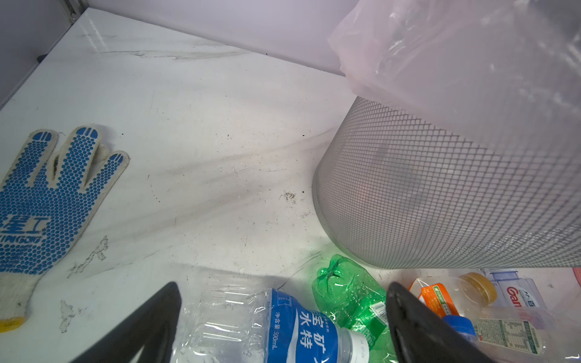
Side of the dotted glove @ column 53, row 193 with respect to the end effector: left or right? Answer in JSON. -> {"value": "left"}
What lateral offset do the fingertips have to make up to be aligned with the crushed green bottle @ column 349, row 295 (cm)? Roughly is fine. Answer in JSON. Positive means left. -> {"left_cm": -8}
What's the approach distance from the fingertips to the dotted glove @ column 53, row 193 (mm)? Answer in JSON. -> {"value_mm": 153}
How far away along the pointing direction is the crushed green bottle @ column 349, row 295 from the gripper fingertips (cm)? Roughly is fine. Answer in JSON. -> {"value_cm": 10}
